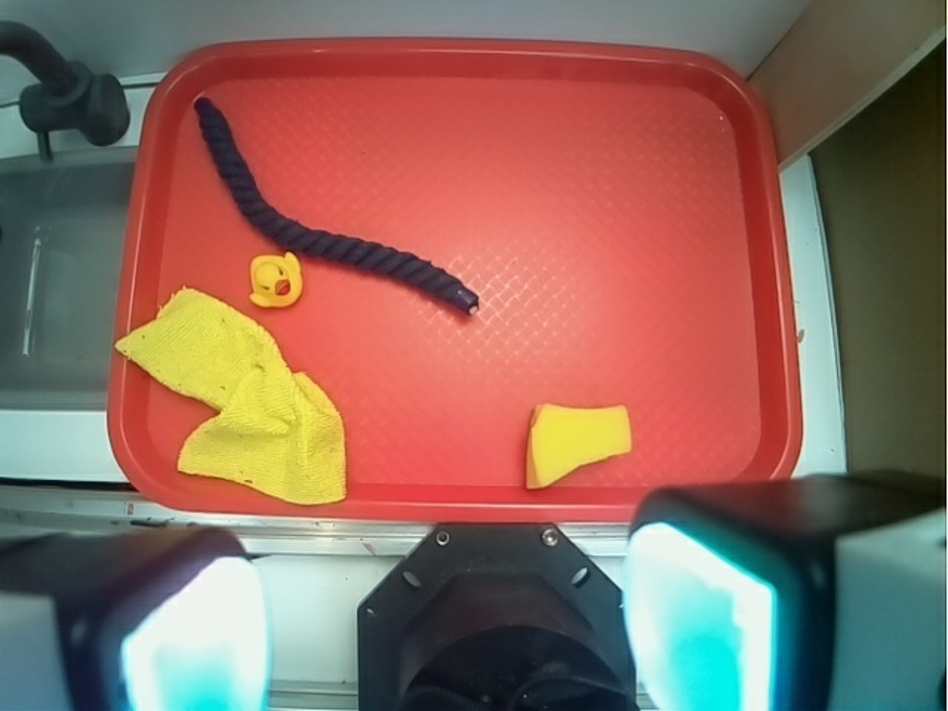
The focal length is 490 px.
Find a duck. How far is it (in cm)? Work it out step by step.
Pixel: (274, 280)
Edges: (276, 255), (276, 307)
Apparent size = 307 - 255 = 52 px
True size ≈ 3.1 cm
Distance from the camera = focal length × true size / apparent size = 490 × 3.1 / 52 = 29.2 cm
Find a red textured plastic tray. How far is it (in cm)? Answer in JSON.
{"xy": [591, 178], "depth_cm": 30.7}
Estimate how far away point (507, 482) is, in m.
0.285
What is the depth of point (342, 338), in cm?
29.4
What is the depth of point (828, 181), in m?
0.303
